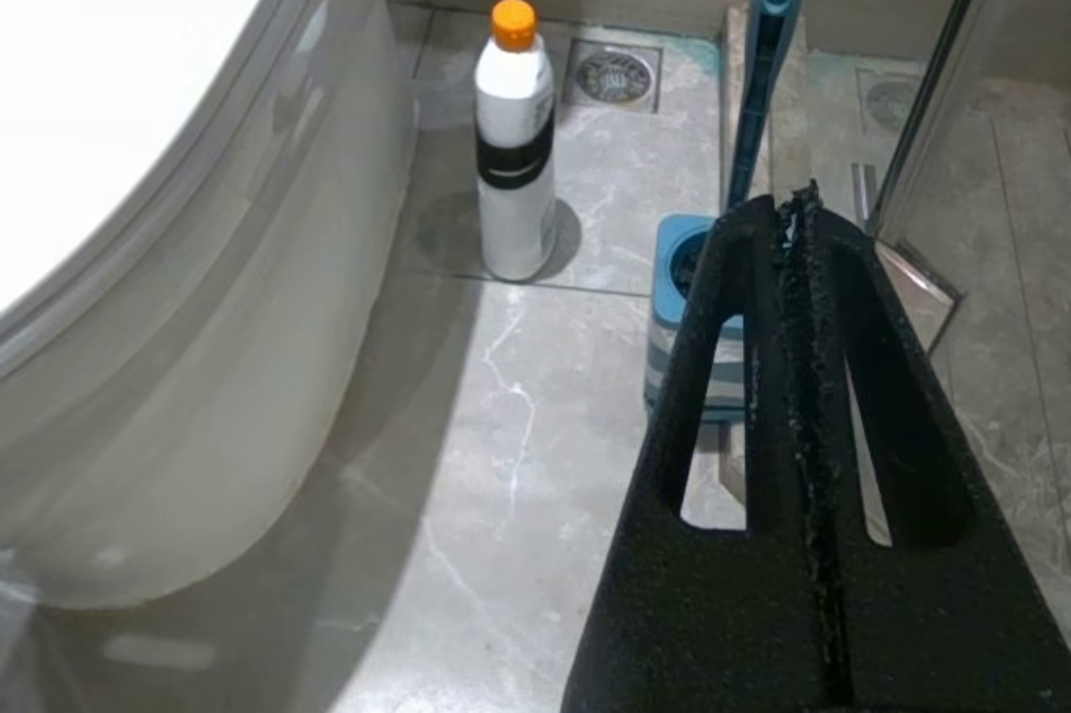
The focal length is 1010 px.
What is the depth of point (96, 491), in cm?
53.1
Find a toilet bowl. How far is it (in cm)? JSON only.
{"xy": [49, 118], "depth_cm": 40.8}
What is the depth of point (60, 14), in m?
0.439
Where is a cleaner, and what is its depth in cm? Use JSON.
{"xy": [510, 79], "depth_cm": 74.9}
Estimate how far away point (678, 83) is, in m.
1.081
